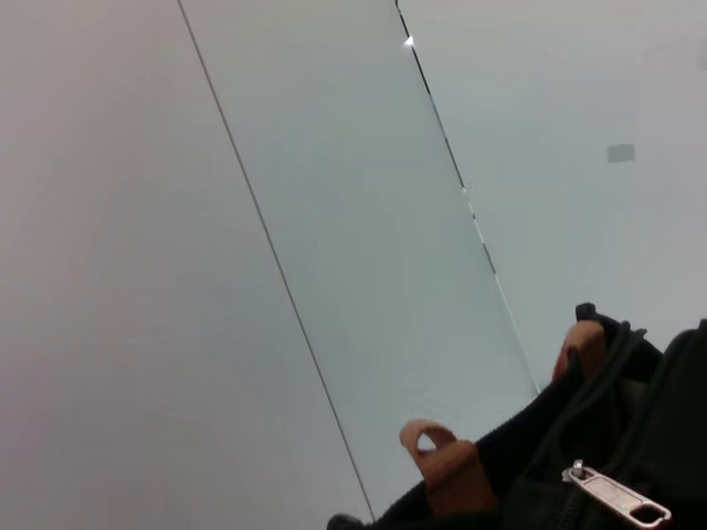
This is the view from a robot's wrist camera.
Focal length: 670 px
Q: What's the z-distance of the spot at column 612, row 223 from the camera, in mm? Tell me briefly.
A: The spot at column 612, row 223 lies at roughly 883 millimeters from the camera.
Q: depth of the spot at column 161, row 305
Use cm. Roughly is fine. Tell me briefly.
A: The camera is separated from the spot at column 161, row 305 by 51 centimeters.
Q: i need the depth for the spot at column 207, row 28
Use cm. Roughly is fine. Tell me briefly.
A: Along the camera's viewing axis, the spot at column 207, row 28 is 61 centimeters out.
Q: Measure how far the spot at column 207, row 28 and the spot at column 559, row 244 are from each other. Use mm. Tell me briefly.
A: Straight-line distance, the spot at column 207, row 28 to the spot at column 559, row 244: 553 millimeters.
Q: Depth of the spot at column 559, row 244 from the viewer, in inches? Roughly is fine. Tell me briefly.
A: The z-distance from the camera to the spot at column 559, row 244 is 36 inches.
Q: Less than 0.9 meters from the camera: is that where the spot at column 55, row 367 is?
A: Yes.
